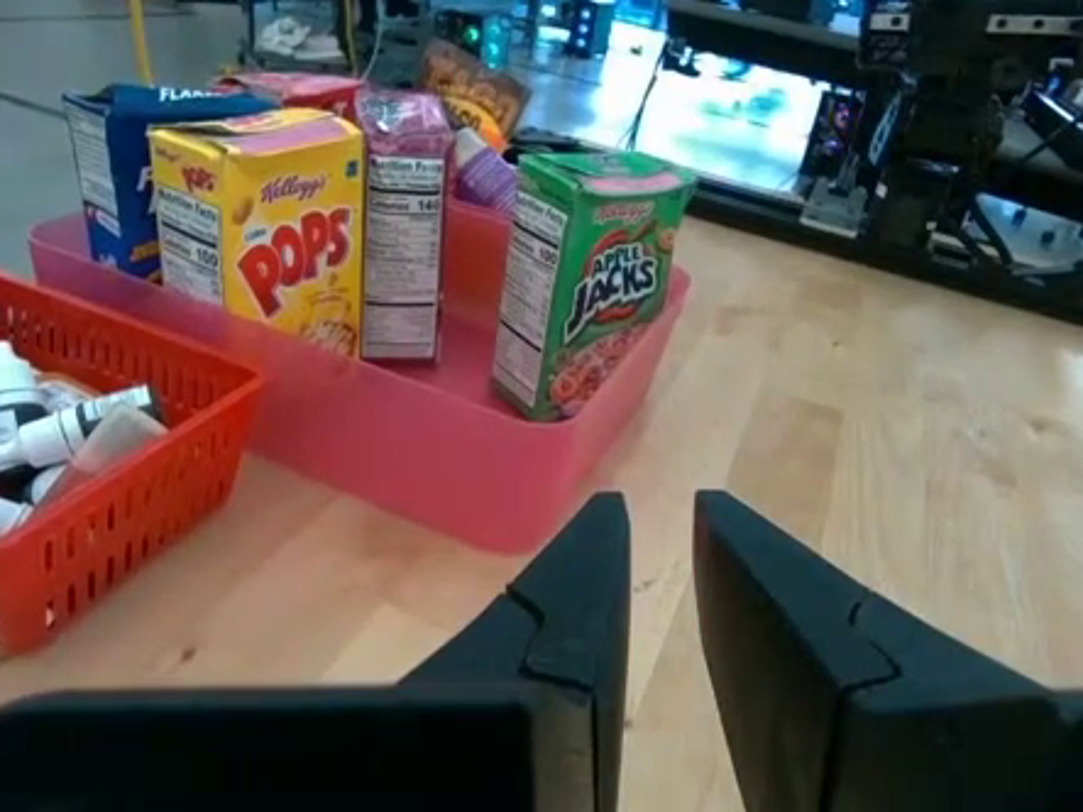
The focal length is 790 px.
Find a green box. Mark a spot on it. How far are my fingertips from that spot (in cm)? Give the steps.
Where the fingertips would meet: pixel (654, 518), depth ≈ 11.0 cm
Green box: pixel (600, 204), depth ≈ 33.2 cm
Ahead = object depth - fingertip depth = 33.2 - 11.0 = 22.2 cm
Right of the fingertips ≈ -0.2 cm
Down from the fingertips ≈ -9.2 cm
Total distance = √(ahead² + right² + down²) = √(22.2² + (-0.2)² + (-9.2)²) = 24.0 cm
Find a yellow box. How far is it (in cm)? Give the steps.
Pixel: (257, 177)
Edge pixels: (160, 232), (360, 232)
Size in pixels = 360 - 160 = 200 px
Actual size ≈ 7.8 cm
Distance = focal length × actual size / size in pixels = 790 × 7.8 / 200 = 30.8 cm
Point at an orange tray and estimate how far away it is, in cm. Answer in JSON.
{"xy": [13, 588], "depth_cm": 21.2}
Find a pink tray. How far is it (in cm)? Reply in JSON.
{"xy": [404, 434], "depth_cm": 28.9}
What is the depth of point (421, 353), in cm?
40.4
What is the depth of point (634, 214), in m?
0.349
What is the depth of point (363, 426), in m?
0.295
